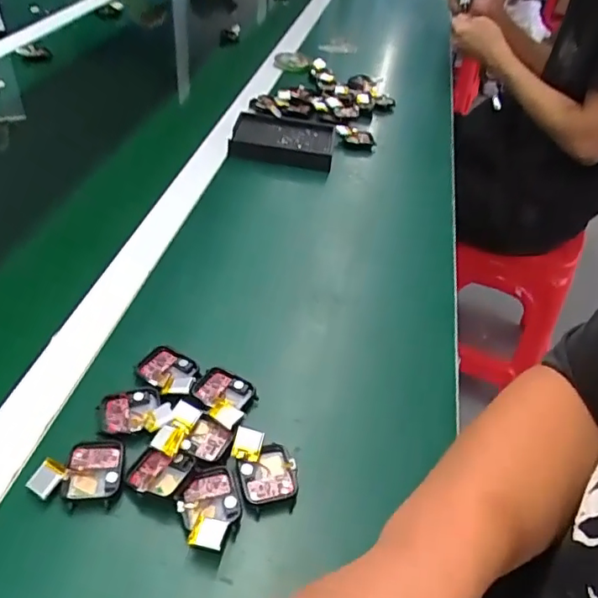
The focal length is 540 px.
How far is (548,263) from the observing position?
1156 millimetres

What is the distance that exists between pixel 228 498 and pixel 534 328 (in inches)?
42.51

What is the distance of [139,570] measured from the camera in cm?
32.9

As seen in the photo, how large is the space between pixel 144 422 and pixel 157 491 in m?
0.052

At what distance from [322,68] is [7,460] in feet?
3.130

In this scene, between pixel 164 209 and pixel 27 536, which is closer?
pixel 27 536

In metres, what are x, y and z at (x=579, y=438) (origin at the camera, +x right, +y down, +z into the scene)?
(0.176, 0.088, 0.341)

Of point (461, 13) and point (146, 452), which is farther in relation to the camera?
point (461, 13)

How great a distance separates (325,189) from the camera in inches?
28.09

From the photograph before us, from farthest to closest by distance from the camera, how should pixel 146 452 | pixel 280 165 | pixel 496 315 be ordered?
pixel 496 315
pixel 280 165
pixel 146 452

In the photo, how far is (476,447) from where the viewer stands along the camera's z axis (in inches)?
14.00

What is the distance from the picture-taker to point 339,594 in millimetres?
259

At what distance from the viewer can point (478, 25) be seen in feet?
3.375

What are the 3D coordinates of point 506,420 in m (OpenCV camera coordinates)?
(0.140, 0.082, 0.366)

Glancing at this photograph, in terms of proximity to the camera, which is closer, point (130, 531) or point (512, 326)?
point (130, 531)

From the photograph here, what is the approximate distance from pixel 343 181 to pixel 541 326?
2.473ft

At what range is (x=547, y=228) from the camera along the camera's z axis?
3.495ft

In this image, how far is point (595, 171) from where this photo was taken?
949 mm

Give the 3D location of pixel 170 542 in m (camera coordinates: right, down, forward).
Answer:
(-0.081, 0.153, 0.341)

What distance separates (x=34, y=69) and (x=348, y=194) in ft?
2.177

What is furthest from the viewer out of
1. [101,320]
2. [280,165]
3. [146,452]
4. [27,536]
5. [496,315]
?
[496,315]

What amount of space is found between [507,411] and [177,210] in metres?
0.671

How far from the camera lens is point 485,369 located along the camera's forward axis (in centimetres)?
132.7
